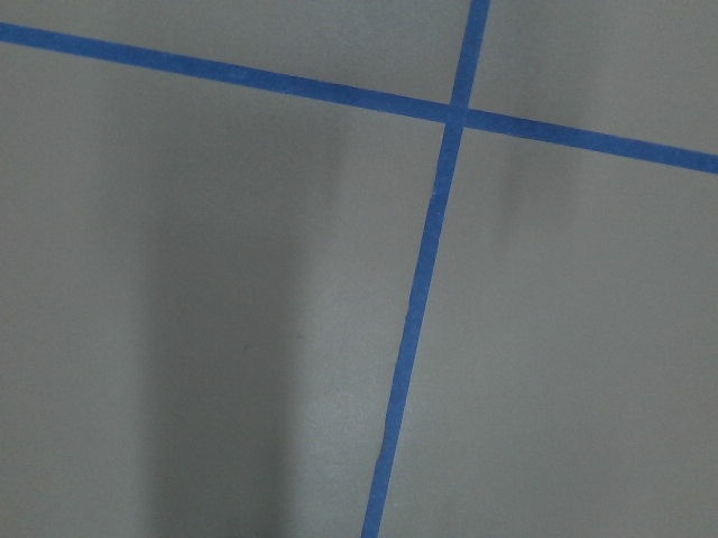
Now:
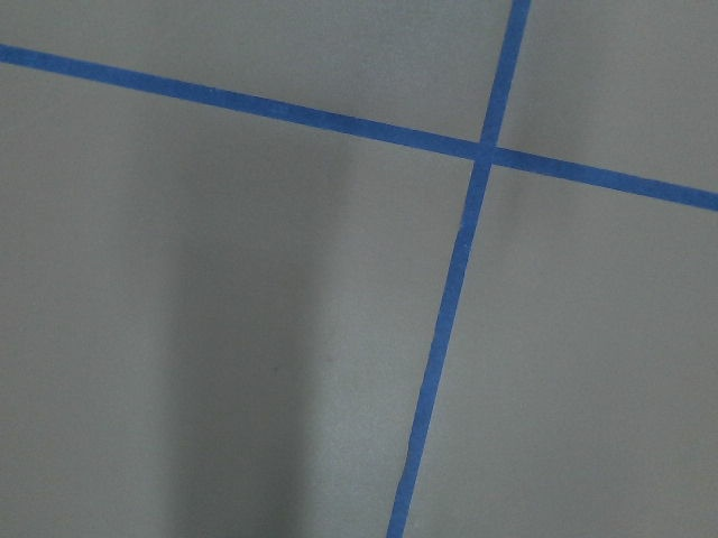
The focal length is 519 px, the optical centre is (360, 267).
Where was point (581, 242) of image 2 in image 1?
[559, 207]
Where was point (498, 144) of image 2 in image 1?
[470, 105]
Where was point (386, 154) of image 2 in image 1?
[352, 119]
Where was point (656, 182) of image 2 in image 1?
[637, 141]
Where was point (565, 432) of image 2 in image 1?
[546, 404]
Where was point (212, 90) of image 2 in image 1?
[166, 55]
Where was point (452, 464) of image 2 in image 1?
[431, 440]
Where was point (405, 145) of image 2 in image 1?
[372, 108]
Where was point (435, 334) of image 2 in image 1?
[410, 307]
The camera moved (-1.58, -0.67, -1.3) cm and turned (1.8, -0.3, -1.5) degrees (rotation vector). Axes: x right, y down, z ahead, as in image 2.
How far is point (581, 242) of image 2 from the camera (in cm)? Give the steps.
In image 1: (559, 207)
Lens distortion: small
Corrected for the turn = (559, 207) rotated by (-1.8, 0.3, 1.5) degrees = (563, 229)
Disparity in x = 563 − 581 = -18 px
Pixels from centre = 563 − 360 = 203 px
Depth = (focal length × move right − pixels from centre × move ahead) ÷ disparity = (519 × (-1.58) − 203 × (-1.3)) ÷ (-18) = (-820.02 − (-263.9)) ÷ (-18) = -556.12 ÷ (-18) = 30.9 cm
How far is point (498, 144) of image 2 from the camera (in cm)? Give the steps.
In image 1: (470, 105)
Lens distortion: small
Corrected for the turn = (470, 105) rotated by (-1.8, 0.3, 1.5) degrees = (476, 125)
Disparity in x = 476 − 498 = -22 px
Pixels from centre = 476 − 360 = 116 px
Depth = (focal length × move right − pixels from centre × move ahead) ÷ disparity = (519 × (-1.58) − 116 × (-1.3)) ÷ (-22) = (-820.02 − (-150.8)) ÷ (-22) = -669.22 ÷ (-22) = 30.4 cm
